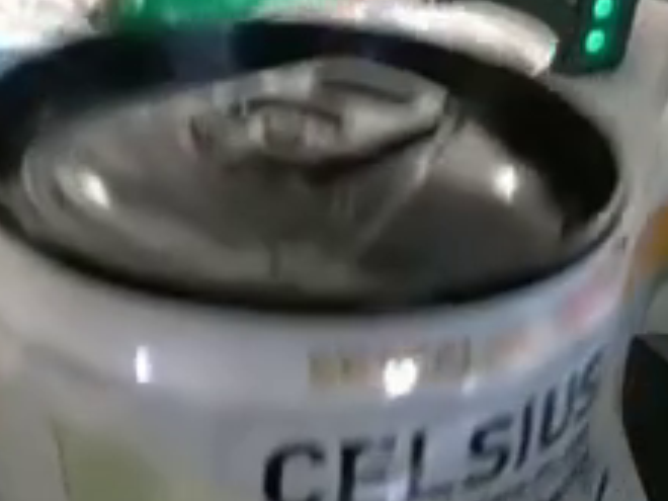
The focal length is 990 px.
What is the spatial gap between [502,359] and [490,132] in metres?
0.027

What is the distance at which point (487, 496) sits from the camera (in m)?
0.081

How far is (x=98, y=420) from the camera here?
73 mm

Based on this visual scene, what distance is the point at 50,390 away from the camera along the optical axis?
0.075 metres

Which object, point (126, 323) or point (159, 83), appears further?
point (159, 83)

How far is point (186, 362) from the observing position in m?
0.070

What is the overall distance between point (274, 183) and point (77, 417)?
25mm

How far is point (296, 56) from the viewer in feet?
0.323

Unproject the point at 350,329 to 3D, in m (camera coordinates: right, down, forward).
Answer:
(0.001, 0.005, 0.069)

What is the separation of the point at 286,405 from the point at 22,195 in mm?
27

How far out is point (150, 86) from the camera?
0.311 feet

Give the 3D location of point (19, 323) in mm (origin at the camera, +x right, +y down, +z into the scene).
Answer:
(-24, 6, 74)

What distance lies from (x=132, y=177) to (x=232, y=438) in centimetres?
2.5

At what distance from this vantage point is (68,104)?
0.090 metres

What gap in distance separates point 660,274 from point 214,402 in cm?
5.8

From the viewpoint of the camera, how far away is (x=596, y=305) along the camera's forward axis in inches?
3.20

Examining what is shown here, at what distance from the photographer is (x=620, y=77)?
3533 mm

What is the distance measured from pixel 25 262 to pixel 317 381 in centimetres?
2.4

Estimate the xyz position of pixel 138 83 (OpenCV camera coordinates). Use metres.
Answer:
(-0.019, -0.016, 0.094)
